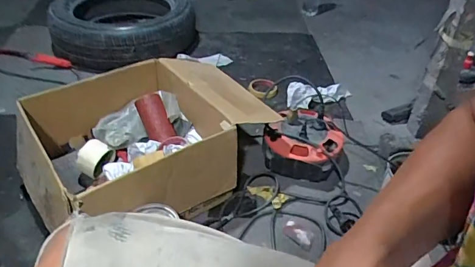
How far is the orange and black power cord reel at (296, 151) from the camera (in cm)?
101.8
